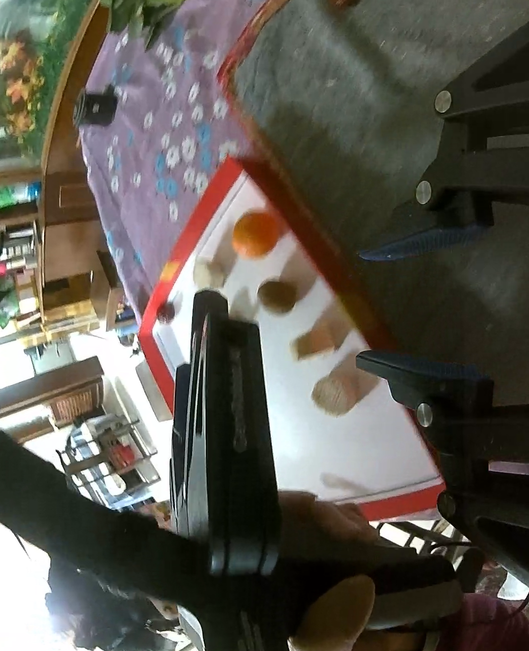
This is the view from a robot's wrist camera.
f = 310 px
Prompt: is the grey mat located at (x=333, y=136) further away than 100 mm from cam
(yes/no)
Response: Yes.

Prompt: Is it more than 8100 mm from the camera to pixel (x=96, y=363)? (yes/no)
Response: No.

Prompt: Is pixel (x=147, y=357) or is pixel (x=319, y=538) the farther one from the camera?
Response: pixel (x=147, y=357)

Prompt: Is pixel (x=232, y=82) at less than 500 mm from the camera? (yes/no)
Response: Yes.

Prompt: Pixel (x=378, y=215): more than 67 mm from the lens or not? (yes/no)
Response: Yes.

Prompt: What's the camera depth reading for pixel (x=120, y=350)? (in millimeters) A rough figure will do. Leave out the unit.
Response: 2652

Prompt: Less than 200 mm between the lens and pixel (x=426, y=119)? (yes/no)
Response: Yes.

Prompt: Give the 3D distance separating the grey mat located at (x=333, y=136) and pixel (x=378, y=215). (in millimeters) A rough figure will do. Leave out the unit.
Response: 59

